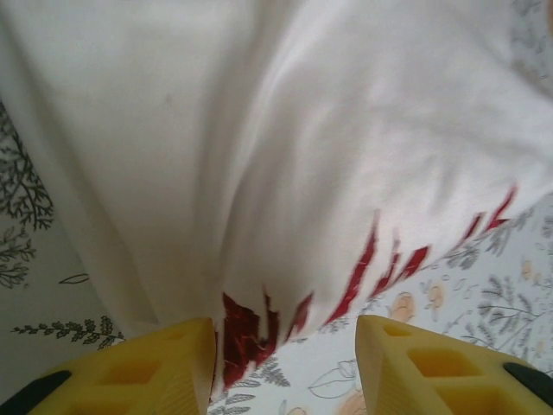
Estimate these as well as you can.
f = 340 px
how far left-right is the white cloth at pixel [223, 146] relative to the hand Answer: 0.020 m to the left to line up with the white cloth at pixel [223, 146].
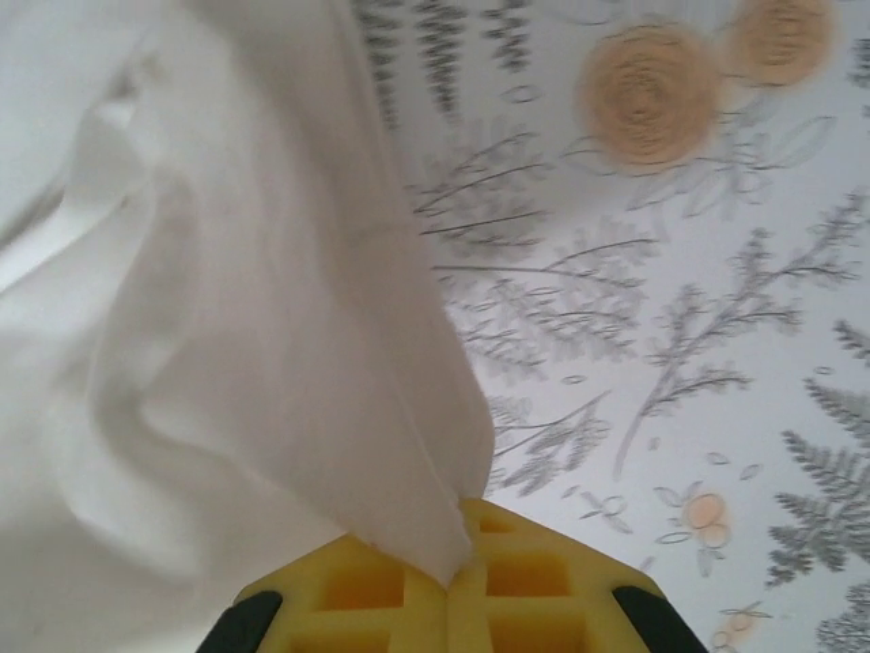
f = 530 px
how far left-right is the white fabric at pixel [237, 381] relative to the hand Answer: 0.058 m to the left to line up with the white fabric at pixel [237, 381].
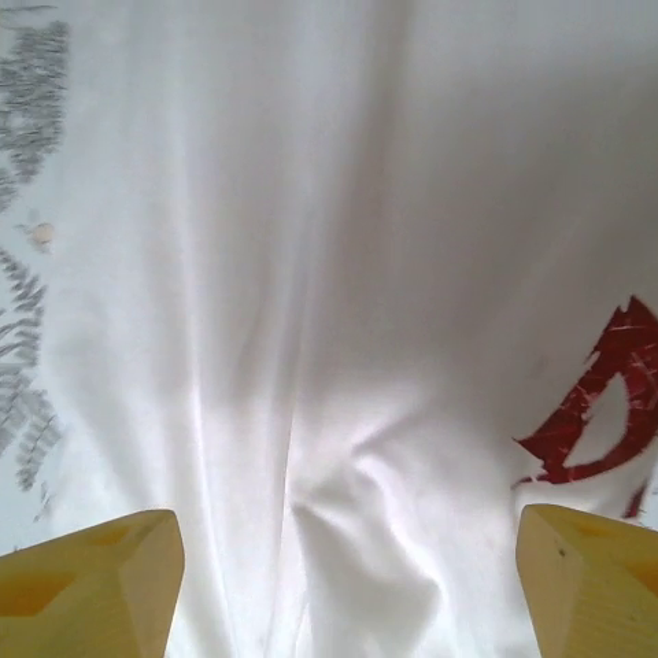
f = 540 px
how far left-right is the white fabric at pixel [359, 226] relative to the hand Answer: 0.004 m to the right to line up with the white fabric at pixel [359, 226].
